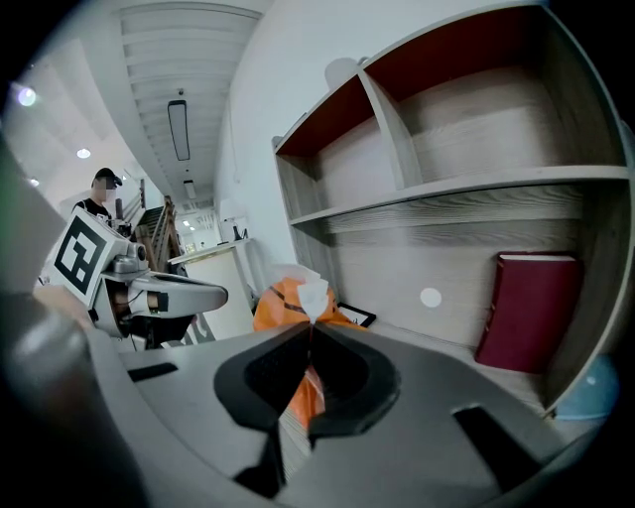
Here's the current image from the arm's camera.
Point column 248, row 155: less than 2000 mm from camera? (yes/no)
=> yes
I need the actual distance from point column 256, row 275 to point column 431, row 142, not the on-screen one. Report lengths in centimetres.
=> 166.4 cm
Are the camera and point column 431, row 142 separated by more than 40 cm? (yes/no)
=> no
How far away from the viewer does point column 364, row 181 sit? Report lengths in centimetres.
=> 34.4 cm
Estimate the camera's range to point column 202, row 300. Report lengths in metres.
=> 0.134 m
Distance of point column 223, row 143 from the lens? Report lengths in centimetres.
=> 149.9 cm
